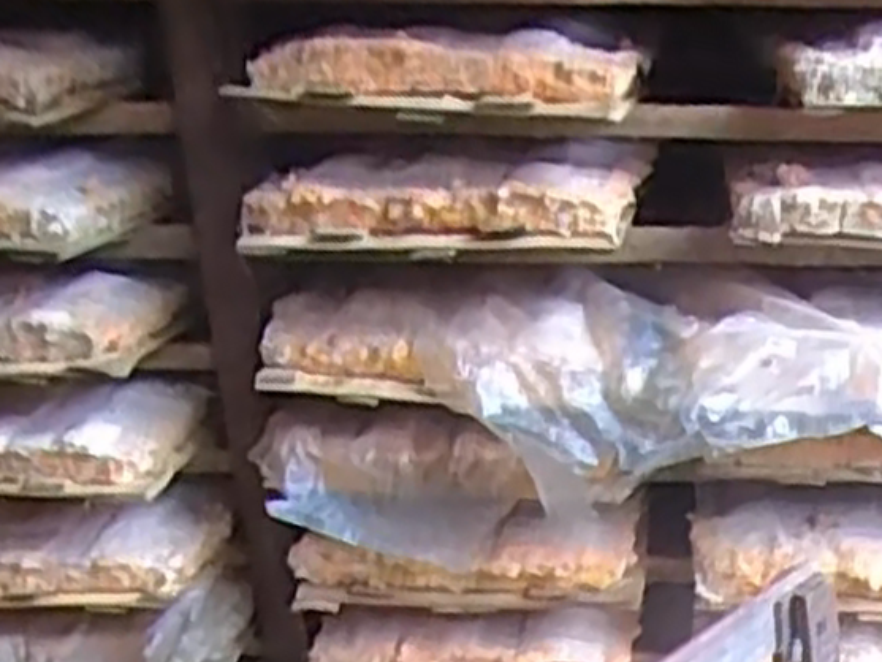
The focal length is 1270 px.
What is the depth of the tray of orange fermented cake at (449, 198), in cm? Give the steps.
Edges: (243, 201), (636, 196)
Real span ≈ 24.2 cm
Span in pixels = sqrt((636 - 243)^2 + (201 - 196)^2) = 393 px
Depth = focal length * real span / span in pixels = 1270 * 24.2 / 393 = 78.2 cm
